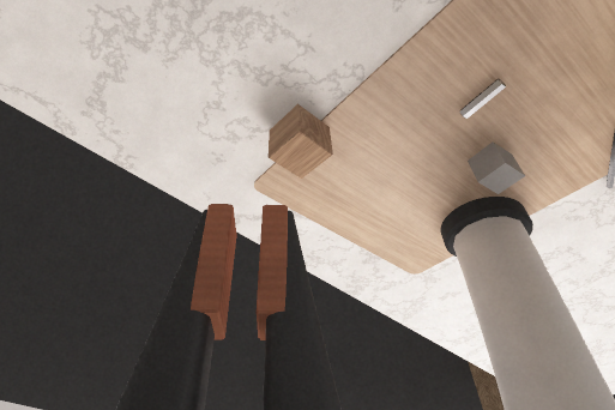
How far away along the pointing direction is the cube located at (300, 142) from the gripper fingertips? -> 167mm
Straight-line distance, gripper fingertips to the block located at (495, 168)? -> 304mm
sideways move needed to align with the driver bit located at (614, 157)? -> Right by 314mm
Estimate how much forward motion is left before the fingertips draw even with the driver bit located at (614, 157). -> 200mm
